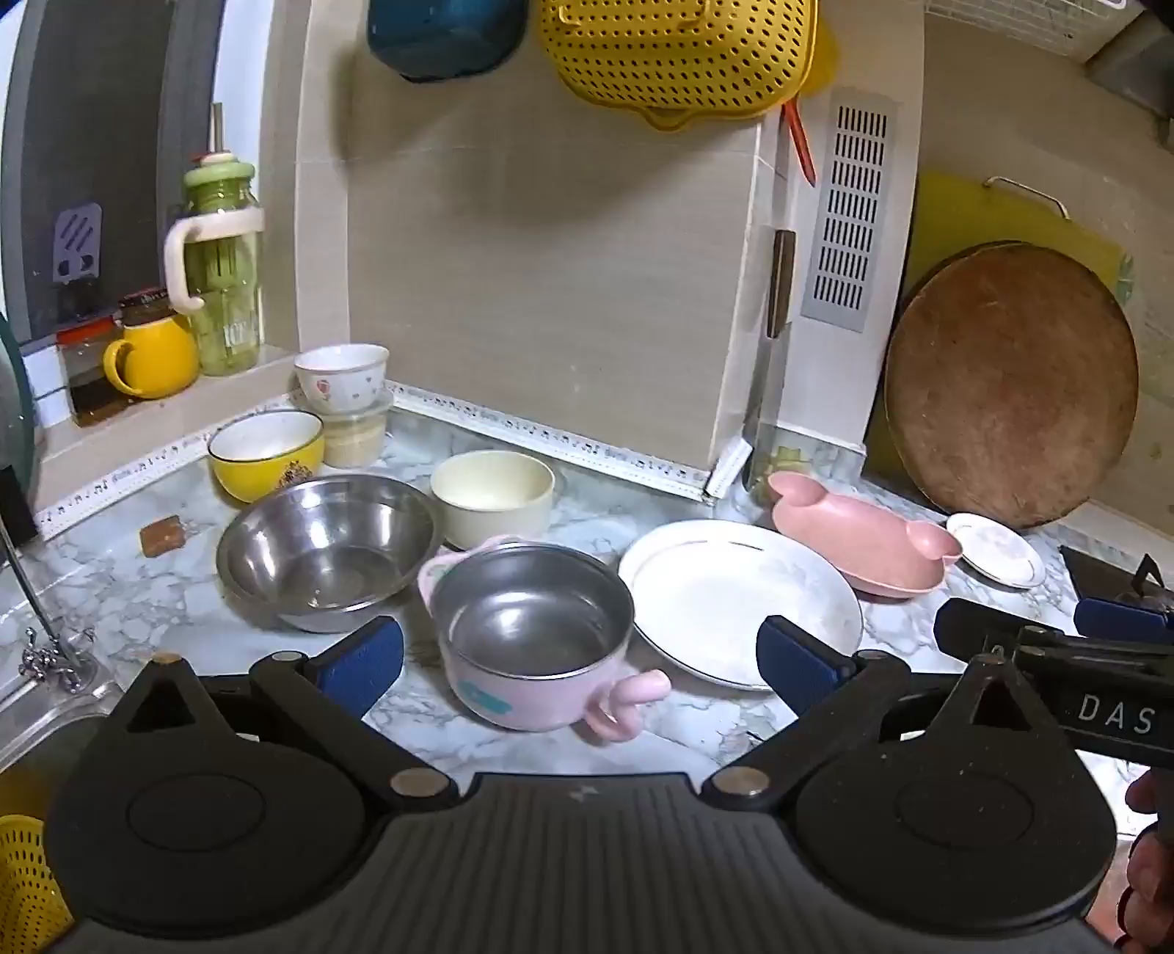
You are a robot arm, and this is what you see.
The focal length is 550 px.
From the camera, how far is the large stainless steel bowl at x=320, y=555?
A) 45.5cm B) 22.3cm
A

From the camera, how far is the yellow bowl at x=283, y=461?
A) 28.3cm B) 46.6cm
B

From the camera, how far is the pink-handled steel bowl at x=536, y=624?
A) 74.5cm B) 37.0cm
B

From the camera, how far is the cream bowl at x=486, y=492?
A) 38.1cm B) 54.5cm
B

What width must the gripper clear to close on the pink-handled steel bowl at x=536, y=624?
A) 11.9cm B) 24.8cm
A

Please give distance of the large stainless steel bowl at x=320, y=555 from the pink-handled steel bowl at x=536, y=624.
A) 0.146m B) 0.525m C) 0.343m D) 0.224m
D

